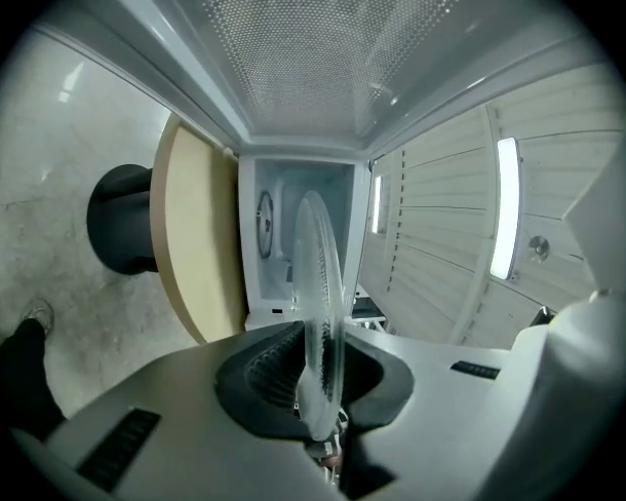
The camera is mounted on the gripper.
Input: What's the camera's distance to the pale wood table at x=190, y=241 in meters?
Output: 0.17
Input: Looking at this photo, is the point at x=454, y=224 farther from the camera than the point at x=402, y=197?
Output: Nope
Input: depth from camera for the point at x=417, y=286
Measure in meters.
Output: 2.50
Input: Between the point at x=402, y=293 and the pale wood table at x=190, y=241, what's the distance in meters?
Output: 3.50
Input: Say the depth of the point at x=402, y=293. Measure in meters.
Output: 2.90
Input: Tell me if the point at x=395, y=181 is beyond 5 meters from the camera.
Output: Nope
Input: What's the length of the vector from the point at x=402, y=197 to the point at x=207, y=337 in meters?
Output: 3.60
